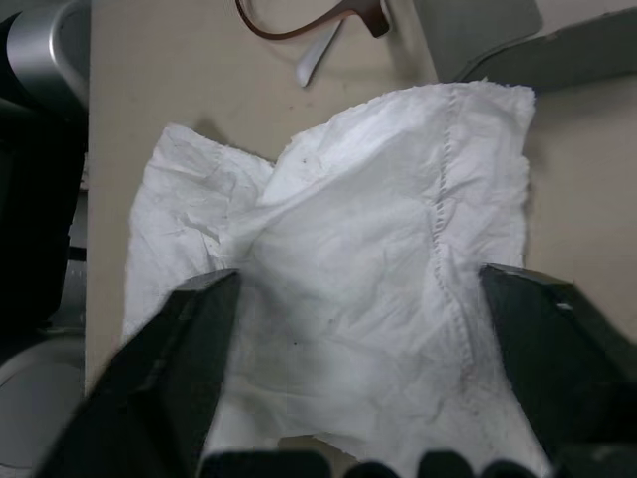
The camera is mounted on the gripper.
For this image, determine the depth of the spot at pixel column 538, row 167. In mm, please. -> 110 millimetres.
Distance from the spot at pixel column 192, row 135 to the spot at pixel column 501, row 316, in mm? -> 107 millimetres.
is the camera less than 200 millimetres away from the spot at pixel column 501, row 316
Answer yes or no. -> Yes.
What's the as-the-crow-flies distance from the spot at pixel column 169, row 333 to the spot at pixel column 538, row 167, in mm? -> 105 millimetres.
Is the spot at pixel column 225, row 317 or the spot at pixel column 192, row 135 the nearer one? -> The spot at pixel column 225, row 317.
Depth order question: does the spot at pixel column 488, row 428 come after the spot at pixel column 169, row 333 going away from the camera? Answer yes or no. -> Yes.
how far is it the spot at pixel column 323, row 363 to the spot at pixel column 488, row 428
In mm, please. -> 42 millimetres.
